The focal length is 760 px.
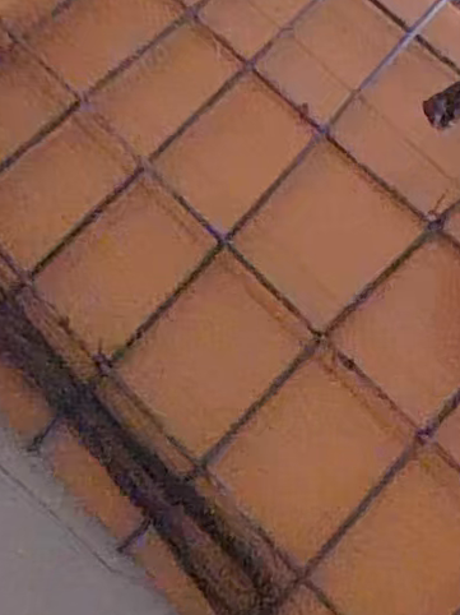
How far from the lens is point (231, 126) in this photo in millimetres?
662

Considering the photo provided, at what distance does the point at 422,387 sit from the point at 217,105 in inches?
11.70

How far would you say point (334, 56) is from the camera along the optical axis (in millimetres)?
678

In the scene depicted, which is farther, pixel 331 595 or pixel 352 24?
pixel 352 24

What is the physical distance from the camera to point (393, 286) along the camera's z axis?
2.022 ft

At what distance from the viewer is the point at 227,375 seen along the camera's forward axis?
2.023 ft

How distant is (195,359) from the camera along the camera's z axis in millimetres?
625

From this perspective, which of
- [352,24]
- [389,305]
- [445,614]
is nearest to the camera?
[445,614]

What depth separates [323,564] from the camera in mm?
575

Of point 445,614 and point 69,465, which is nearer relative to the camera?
point 445,614

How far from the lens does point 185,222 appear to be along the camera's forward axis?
0.66 metres

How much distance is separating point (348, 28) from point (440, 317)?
27.8cm

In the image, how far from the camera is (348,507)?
22.75 inches

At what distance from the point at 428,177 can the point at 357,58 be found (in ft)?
0.42

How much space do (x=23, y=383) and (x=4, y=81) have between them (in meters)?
0.29

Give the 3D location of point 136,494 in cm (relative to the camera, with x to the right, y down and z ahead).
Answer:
(-7.1, 14.9, 60.7)

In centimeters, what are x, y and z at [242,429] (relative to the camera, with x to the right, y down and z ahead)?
(1.2, 9.8, 60.4)

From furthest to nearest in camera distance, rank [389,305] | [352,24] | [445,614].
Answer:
1. [352,24]
2. [389,305]
3. [445,614]

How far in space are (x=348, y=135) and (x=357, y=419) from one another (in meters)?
0.25

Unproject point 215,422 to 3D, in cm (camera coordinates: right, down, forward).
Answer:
(-0.9, 9.4, 60.8)

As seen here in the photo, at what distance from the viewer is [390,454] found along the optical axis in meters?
0.58

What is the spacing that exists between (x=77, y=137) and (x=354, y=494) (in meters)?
0.39

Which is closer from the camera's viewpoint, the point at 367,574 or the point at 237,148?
the point at 367,574
